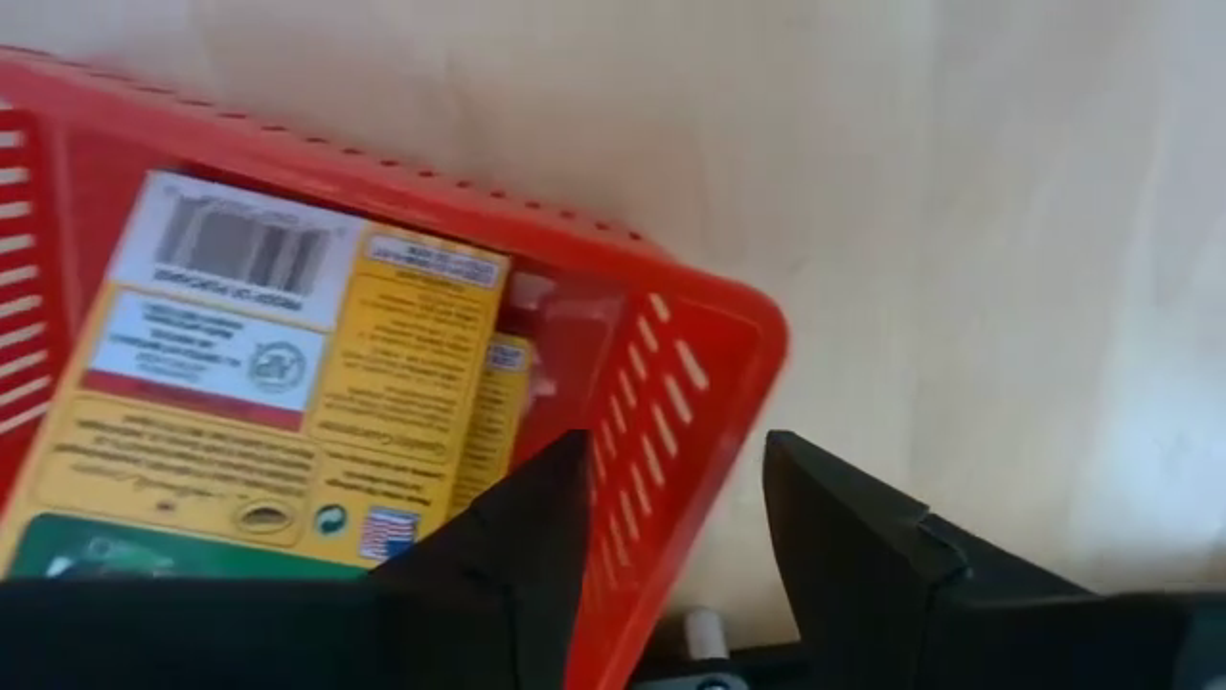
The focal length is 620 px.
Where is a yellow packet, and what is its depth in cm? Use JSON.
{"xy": [244, 453], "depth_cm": 11.0}
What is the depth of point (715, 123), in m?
0.125
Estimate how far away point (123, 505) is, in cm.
10.6
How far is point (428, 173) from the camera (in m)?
0.128
